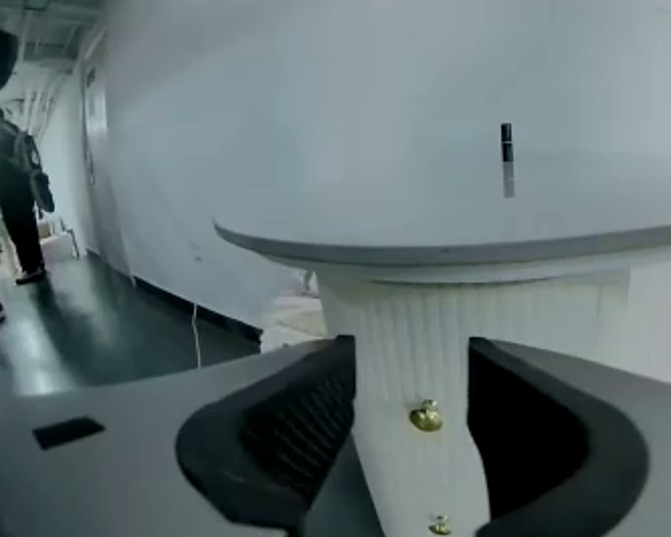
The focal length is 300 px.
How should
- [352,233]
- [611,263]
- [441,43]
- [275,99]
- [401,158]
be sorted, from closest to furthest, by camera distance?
1. [611,263]
2. [352,233]
3. [441,43]
4. [401,158]
5. [275,99]

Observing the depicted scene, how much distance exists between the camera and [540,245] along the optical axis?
0.097m

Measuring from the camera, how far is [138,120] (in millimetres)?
1627

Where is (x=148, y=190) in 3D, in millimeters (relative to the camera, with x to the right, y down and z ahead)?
(-1144, -409, 1745)

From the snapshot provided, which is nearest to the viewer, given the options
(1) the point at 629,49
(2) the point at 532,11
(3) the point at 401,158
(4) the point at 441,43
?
(1) the point at 629,49

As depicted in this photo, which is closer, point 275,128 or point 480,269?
point 480,269

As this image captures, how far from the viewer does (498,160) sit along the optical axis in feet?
1.897

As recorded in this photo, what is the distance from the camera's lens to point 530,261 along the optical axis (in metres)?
0.100

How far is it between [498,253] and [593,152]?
616mm

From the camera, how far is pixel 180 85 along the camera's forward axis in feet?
4.084

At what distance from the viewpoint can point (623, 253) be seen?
0.087 meters

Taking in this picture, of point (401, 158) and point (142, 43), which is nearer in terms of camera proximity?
point (401, 158)

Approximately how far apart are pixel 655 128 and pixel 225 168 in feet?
4.516

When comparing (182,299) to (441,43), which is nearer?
(441,43)

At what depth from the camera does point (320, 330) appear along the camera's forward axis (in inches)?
29.82

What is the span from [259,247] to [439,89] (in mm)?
651

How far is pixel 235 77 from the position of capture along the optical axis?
1.002 m

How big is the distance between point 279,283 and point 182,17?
1326mm

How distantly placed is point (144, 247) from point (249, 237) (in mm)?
2262

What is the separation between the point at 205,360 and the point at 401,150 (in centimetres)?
133.1

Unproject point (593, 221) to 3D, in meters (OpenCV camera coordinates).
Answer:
(0.110, -0.015, 0.101)

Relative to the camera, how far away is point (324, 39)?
2.394ft

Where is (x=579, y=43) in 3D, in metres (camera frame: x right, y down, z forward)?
(0.483, -0.439, 0.375)
